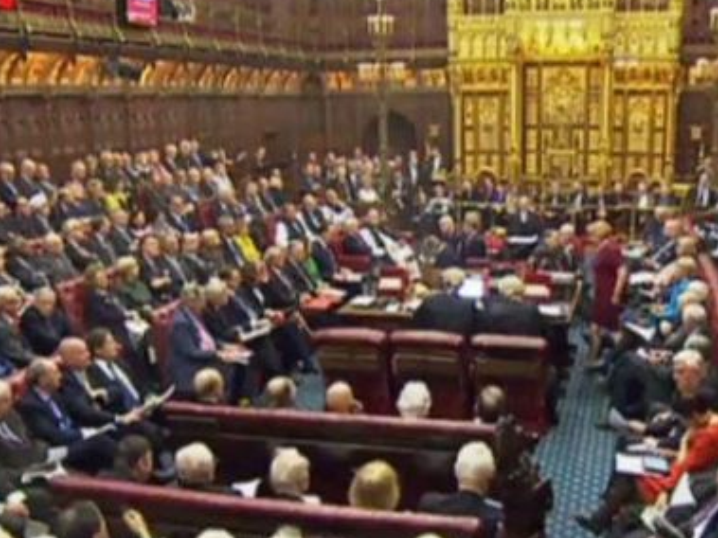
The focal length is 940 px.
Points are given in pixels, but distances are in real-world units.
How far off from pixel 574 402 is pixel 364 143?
16765 mm

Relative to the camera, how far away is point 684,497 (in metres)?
4.86

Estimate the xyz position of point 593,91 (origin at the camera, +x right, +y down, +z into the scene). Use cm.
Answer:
(551, -416, 2179)

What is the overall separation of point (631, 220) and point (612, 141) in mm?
5018

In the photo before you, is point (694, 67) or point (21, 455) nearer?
point (21, 455)

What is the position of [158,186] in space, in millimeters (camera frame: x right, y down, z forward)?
(-3245, -1326, 16047)

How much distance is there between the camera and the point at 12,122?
15589 mm

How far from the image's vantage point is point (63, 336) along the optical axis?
27.3 feet

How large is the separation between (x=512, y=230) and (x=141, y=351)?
7.99 metres

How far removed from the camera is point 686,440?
5.21 m

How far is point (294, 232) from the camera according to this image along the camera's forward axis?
536 inches

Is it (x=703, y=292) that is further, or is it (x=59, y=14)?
(x=59, y=14)

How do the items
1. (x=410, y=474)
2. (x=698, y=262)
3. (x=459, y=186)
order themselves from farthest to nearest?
(x=459, y=186) → (x=698, y=262) → (x=410, y=474)

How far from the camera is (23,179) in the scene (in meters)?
14.6

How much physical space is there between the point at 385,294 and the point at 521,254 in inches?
152

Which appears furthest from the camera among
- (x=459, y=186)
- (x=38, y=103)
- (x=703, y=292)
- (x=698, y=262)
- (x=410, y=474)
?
(x=459, y=186)

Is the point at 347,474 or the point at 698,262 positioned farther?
the point at 698,262

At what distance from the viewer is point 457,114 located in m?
23.1

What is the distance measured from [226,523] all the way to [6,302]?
422 cm

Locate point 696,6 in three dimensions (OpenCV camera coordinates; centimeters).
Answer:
(794, -619, 2174)

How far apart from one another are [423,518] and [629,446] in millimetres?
2780

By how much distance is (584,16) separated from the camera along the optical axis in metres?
21.5

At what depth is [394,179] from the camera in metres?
20.1
